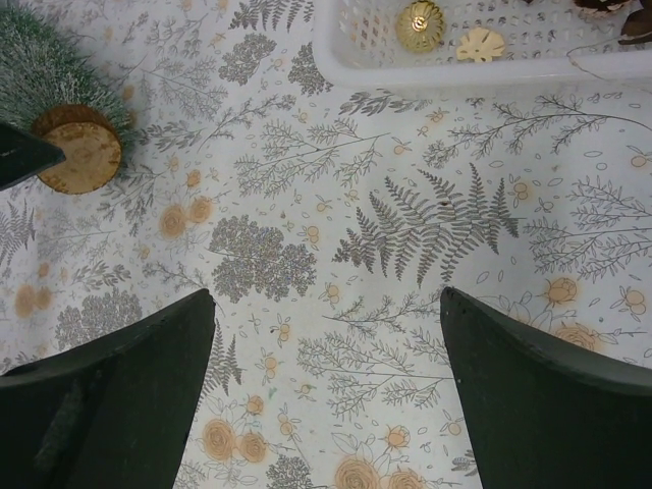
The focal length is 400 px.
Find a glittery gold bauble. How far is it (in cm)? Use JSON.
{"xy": [420, 24], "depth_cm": 32.6}
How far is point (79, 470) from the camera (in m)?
0.071
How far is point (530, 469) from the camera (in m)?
0.083
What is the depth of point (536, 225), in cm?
30.4
